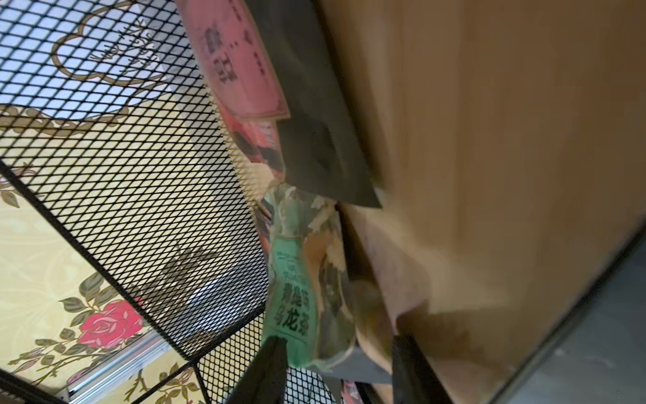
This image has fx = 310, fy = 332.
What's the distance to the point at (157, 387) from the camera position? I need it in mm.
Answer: About 641mm.
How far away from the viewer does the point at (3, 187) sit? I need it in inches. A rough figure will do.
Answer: About 14in from the camera.
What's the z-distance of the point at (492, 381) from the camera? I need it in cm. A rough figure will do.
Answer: 9cm.
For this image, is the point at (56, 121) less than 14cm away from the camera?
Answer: no
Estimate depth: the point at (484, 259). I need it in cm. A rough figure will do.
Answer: Approximately 7cm.
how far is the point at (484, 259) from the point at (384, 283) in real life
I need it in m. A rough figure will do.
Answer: That's roughly 0.05m.
